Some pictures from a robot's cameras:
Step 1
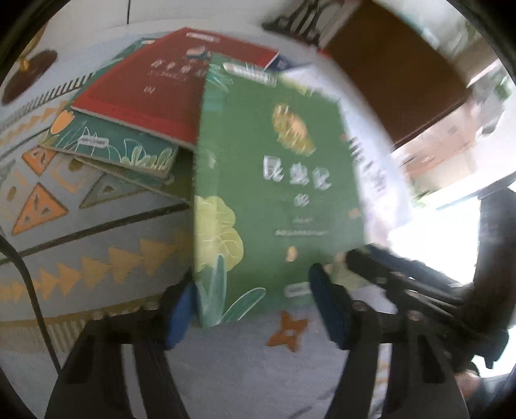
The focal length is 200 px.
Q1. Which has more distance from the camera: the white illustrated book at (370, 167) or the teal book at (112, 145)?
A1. Probably the white illustrated book.

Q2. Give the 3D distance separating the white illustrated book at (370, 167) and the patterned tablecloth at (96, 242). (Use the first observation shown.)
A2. Roughly 320 millimetres.

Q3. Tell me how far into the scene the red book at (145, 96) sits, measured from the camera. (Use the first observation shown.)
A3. 141 millimetres from the camera.

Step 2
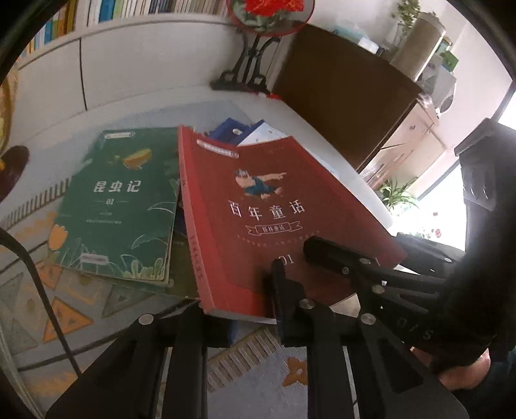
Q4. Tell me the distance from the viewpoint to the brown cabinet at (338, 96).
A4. Close to 374 millimetres.

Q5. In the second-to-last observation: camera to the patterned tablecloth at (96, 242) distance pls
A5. The depth is 114 millimetres.

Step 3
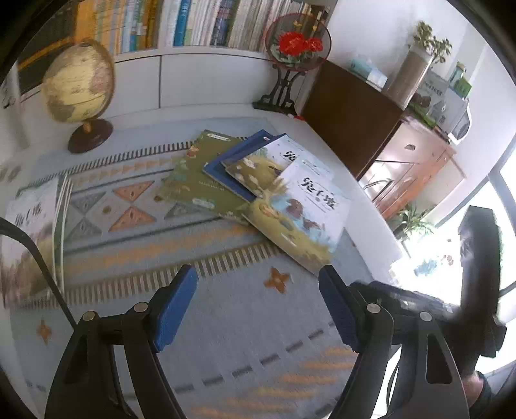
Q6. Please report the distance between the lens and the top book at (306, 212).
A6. It's roughly 353 millimetres from the lens.

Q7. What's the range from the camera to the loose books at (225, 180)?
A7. It's about 354 millimetres away.

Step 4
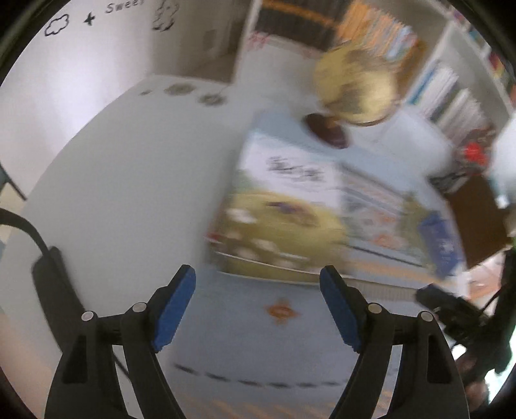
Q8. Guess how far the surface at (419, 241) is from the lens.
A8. It's about 362 millimetres away.

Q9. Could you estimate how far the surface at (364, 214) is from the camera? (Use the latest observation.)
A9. I'd estimate 357 millimetres.

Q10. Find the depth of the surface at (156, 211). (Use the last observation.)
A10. Roughly 263 millimetres from the viewpoint.

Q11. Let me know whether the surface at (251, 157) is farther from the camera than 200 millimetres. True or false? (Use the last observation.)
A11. True.

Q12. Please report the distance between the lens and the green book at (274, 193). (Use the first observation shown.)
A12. About 138 millimetres from the camera.

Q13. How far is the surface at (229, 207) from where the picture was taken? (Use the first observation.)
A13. Approximately 121 millimetres.

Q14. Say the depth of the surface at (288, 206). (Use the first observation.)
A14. 141 millimetres.

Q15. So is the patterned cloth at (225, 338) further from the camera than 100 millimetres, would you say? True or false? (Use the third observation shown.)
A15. True.

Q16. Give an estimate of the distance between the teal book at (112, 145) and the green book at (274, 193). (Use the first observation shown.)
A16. I get 138 millimetres.

